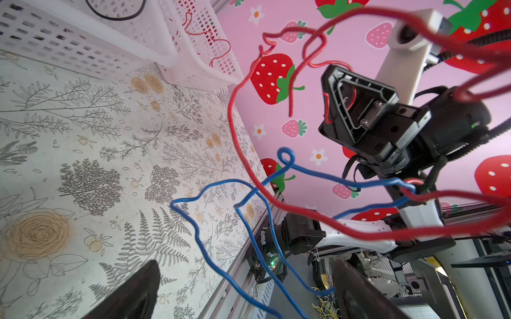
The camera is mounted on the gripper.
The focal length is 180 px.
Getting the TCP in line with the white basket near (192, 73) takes 11 centimeters to the left and 8 centimeters up.
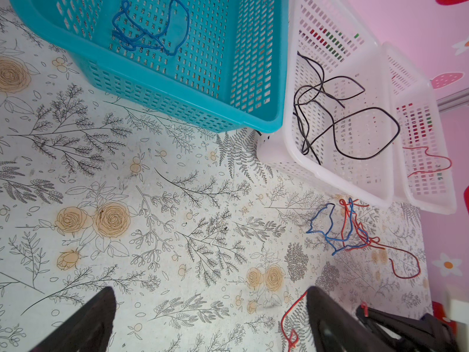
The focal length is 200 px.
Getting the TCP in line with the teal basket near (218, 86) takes 1 centimeter to the right and 8 centimeters up.
